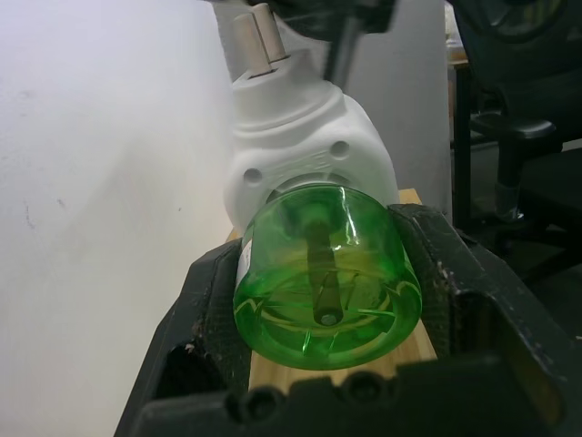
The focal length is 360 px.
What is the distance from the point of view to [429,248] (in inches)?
2.89

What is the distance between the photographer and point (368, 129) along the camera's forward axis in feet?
0.362

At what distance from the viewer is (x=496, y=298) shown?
61 millimetres

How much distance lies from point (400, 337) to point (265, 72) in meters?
0.081

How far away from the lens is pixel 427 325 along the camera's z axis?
0.076 m

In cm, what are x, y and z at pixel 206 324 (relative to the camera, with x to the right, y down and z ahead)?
(-1.6, 2.0, 6.6)

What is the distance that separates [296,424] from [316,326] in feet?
0.111

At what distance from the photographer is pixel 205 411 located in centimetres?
5.8

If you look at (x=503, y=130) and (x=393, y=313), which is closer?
(x=393, y=313)

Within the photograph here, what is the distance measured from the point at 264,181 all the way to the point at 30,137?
26.4cm

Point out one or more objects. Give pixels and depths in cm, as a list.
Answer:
- mosquito repellent heater [300, 137]: 10.5 cm

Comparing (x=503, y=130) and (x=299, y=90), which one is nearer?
(x=299, y=90)

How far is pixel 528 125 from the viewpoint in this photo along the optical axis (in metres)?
0.805

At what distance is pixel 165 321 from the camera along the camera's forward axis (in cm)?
7.0

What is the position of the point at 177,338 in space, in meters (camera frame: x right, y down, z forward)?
(-0.020, 0.021, 0.063)

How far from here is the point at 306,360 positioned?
9.1 cm

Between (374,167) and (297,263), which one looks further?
(374,167)

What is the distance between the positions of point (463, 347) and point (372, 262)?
23 mm
